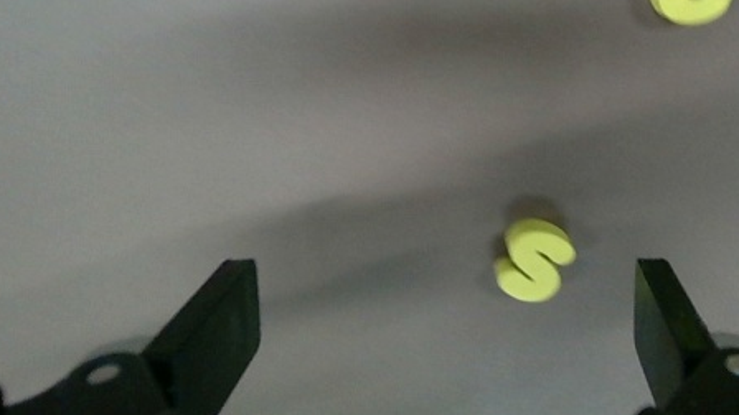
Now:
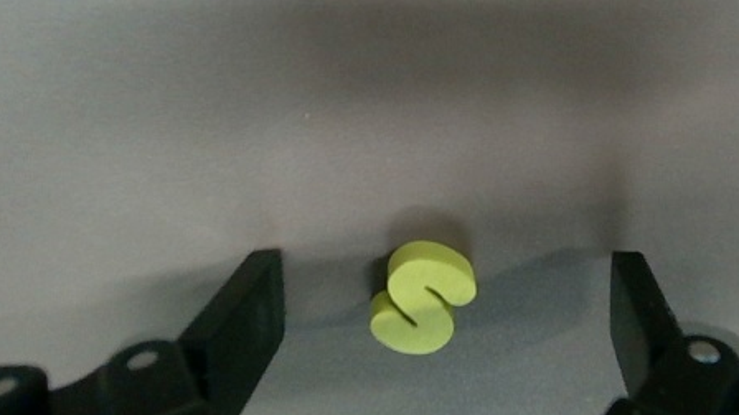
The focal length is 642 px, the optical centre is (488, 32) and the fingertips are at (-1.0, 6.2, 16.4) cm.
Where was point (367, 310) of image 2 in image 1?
[492, 269]
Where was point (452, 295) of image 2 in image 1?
[557, 257]
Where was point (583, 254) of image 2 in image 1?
[651, 225]
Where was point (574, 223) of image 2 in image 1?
[642, 200]
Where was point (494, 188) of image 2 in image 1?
[577, 175]
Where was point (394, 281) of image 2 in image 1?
[514, 249]
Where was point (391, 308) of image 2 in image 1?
[513, 268]
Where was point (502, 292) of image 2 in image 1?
[593, 254]
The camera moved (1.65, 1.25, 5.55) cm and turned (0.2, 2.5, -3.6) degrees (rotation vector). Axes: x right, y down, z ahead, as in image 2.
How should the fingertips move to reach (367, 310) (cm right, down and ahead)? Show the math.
In image 1: (492, 269)
Lens distortion: small
With the camera's turn undone = (492, 269) rotated by (-0.2, -2.5, 3.6) degrees = (449, 271)
Shift in x = 449 - 367 = 82 px
Pixels from centre = 449 - 488 = -39 px
Depth = (focal length * move right - pixels from centre * move ahead) / shift = (642 * 1.65 - (-39) * 5.55) / 82 = (1059.3 - (-216.45)) / 82 = 1275.75 / 82 = 15.6 cm
Right of the camera = (x - centre x) * depth / focal length = (367 - 488) * 15.6 / 642 = -2.9 cm
Down from the camera = (y - centre y) * depth / focal length = (310 - 32) * 15.6 / 642 = 6.8 cm
From the fingertips = (right, down, depth) - fingertips = (-2.9, 6.8, 15.6) - (-1.0, 6.2, 16.4) = (-1.9, 0.6, -0.8) cm
Is that point where the fingertips would close? yes
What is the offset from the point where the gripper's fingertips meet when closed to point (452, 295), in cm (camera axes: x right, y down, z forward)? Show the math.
In image 1: (557, 257)
Lens distortion: small
With the camera's turn undone = (557, 257) rotated by (-0.2, -2.5, 3.6) degrees = (515, 262)
Shift in x = 515 - 452 = 63 px
Pixels from centre = 515 - 488 = 27 px
Depth = (focal length * move right - pixels from centre * move ahead) / shift = (642 * 1.65 - 27 * 5.55) / 63 = (1059.3 - 149.85) / 63 = 909.45 / 63 = 14.4 cm
Right of the camera = (x - centre x) * depth / focal length = (452 - 488) * 14.4 / 642 = -0.8 cm
Down from the camera = (y - centre y) * depth / focal length = (295 - 32) * 14.4 / 642 = 5.9 cm
From the fingertips = (right, down, depth) - fingertips = (-0.8, 5.9, 14.4) - (-1.0, 6.2, 16.4) = (0.2, -0.3, -2.0) cm
Is that point where the fingertips would close? yes
